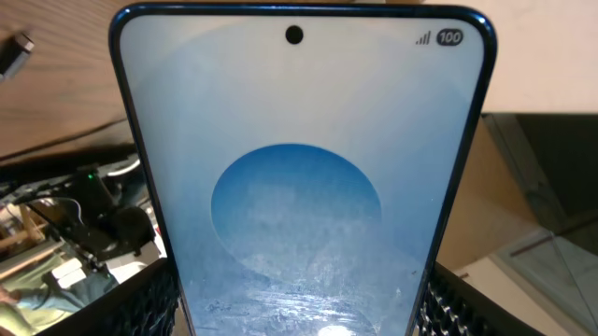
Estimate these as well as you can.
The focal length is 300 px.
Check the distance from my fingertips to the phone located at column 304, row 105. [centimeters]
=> 5.6 cm
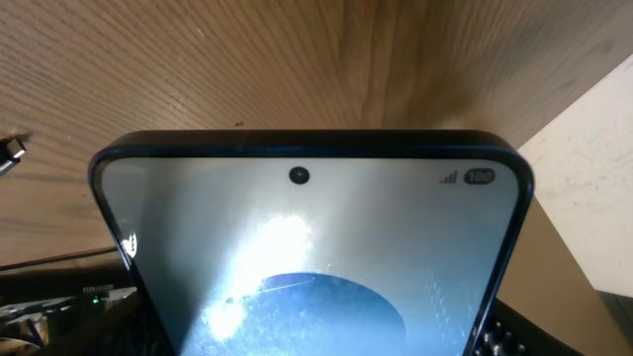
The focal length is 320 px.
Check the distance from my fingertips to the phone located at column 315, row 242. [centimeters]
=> 4.0 cm
